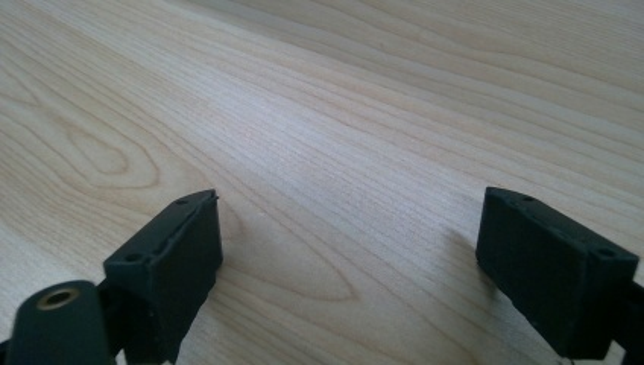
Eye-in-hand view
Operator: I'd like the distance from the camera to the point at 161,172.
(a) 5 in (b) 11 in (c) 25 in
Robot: (a)
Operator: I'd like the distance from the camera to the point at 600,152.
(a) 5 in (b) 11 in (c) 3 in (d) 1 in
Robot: (a)
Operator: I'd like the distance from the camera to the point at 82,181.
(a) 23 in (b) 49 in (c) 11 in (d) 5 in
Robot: (d)
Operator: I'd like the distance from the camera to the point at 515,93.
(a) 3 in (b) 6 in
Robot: (b)
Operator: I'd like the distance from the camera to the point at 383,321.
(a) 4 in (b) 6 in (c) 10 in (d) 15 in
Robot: (a)
